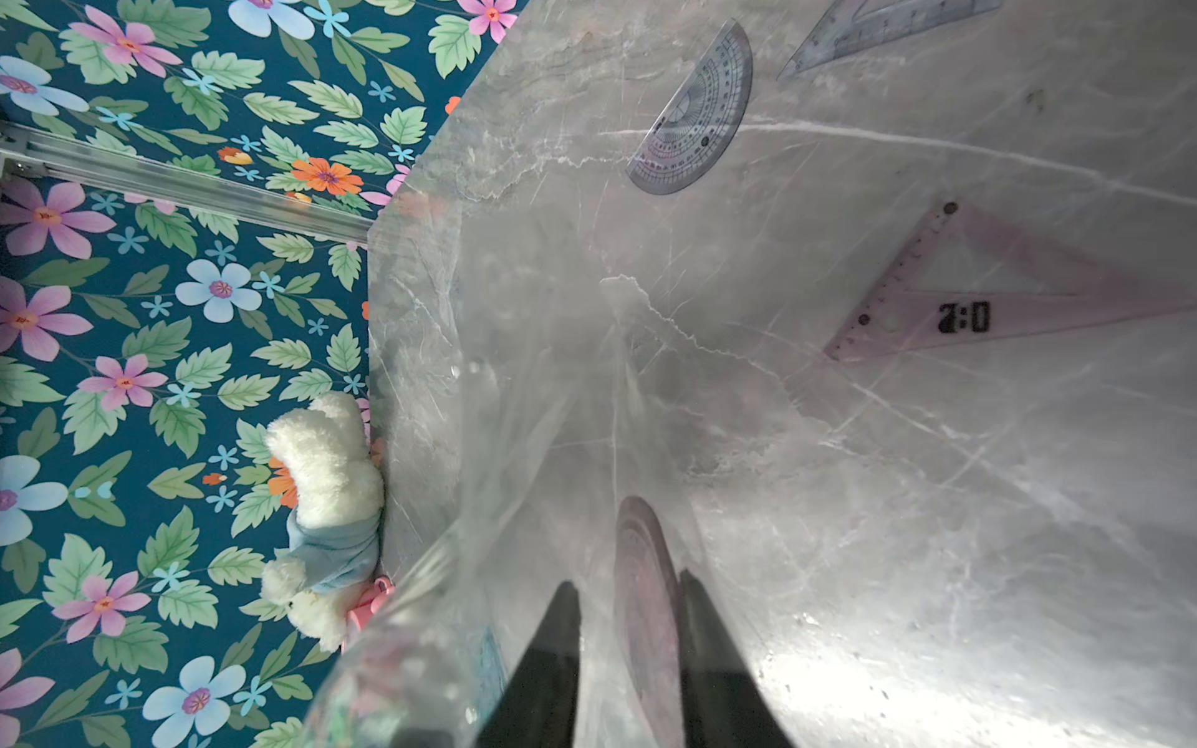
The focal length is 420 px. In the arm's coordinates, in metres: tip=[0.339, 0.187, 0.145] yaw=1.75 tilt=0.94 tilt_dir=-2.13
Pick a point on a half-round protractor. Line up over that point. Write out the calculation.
Half-round protractor: pixel (692, 133)
Spot straight below the gripper: (834, 511)
Gap right in the picture ~ -0.068 m
Gap up in the picture ~ 0.197 m
Picture right, in the arm's axes = (cos(yaw), sin(yaw)) = (cos(1.75), sin(1.75)) = (-0.178, 0.984)
Picture up, in the arm's axes = (-sin(yaw), cos(yaw)) = (-0.984, -0.178)
Move = gap right * picture right + gap up * picture up = -0.068 * (-0.178, 0.984) + 0.197 * (-0.984, -0.178) = (-0.182, -0.102) m
Goal = tip + move = (0.339, 0.187) + (-0.182, -0.102) = (0.157, 0.085) m
Distance to move = sqrt((-0.182)**2 + (-0.102)**2) = 0.209 m
Lined up before the move (within 0.02 m)? 0.209 >= 0.02, so no
